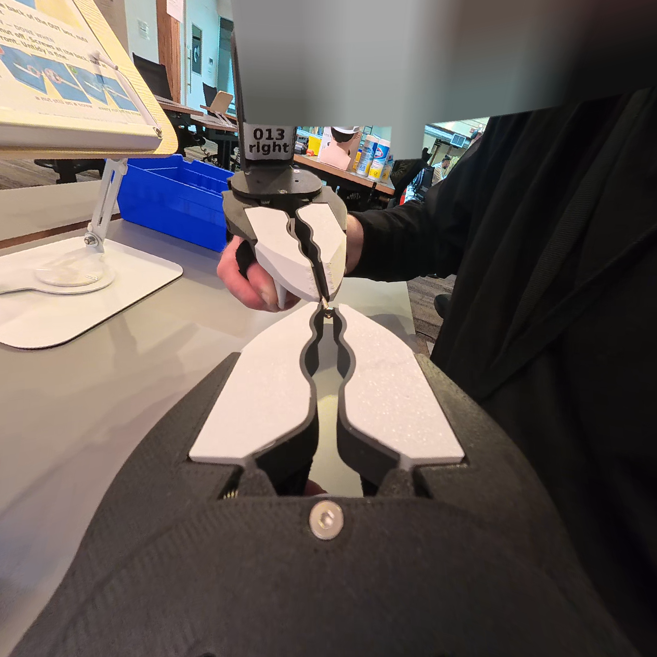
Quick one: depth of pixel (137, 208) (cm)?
It's roughly 49.4 cm from the lens.
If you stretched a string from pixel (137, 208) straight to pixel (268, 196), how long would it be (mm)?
Best guess: 430 mm.
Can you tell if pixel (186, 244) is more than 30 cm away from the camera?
Yes.
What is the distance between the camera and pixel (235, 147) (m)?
It's about 4.238 m away.
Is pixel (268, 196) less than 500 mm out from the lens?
Yes.
